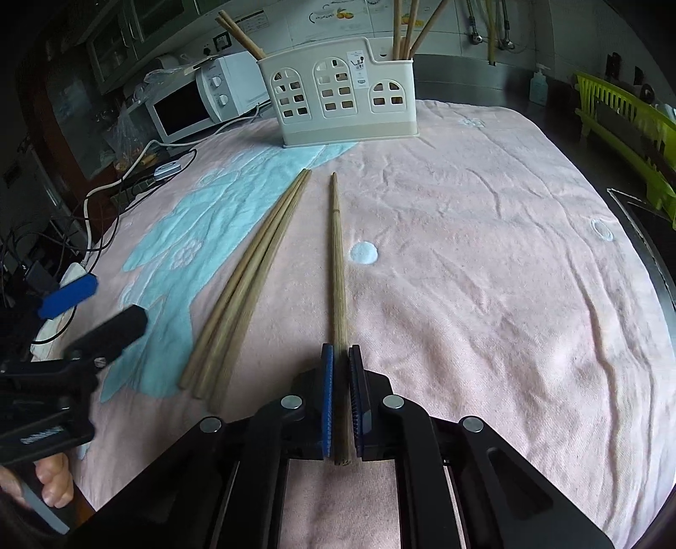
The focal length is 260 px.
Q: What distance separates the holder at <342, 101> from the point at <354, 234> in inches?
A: approx. 8.2 in
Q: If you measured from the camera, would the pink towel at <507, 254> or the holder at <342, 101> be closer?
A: the pink towel
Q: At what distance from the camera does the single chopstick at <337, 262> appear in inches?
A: approx. 6.7 in
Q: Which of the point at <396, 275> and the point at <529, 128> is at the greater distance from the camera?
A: the point at <529, 128>
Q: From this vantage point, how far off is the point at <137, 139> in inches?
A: approx. 31.0 in
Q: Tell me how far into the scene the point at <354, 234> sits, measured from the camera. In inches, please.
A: approx. 7.3 in
